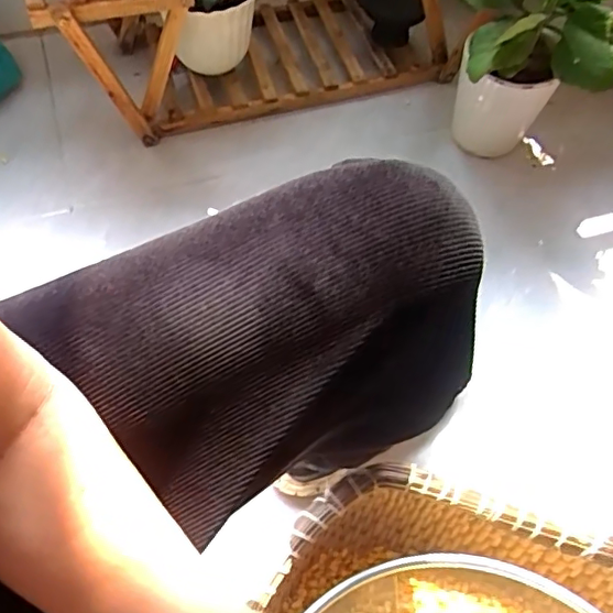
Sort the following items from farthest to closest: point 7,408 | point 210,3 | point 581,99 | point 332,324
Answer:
1. point 581,99
2. point 210,3
3. point 332,324
4. point 7,408

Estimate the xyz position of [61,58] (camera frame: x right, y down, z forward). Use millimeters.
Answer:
(-450, -453, 1086)

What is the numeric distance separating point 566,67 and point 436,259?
0.633m

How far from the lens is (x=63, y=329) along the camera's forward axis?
0.299m

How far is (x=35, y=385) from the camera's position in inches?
10.39

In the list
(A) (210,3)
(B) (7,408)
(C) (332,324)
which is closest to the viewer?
(B) (7,408)

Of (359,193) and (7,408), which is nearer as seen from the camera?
(7,408)

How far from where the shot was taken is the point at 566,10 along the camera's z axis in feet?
2.642

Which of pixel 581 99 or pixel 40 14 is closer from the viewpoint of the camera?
pixel 40 14

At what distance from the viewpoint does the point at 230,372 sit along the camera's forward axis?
296 millimetres

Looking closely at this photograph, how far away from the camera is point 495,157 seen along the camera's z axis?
0.972m

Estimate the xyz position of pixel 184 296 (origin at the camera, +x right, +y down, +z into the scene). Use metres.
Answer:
(-0.060, -0.005, 0.294)

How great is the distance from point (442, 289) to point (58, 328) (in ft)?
0.629

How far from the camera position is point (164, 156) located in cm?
99.8

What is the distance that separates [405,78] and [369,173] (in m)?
0.798

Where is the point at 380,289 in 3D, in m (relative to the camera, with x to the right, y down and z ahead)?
(0.035, -0.008, 0.294)

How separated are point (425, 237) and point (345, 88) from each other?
2.578ft

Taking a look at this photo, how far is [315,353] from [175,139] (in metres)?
0.779

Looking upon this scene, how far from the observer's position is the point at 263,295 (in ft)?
0.951

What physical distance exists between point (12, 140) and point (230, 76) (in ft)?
1.233

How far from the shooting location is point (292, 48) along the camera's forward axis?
106.9 centimetres

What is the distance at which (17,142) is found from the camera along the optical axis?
3.219ft
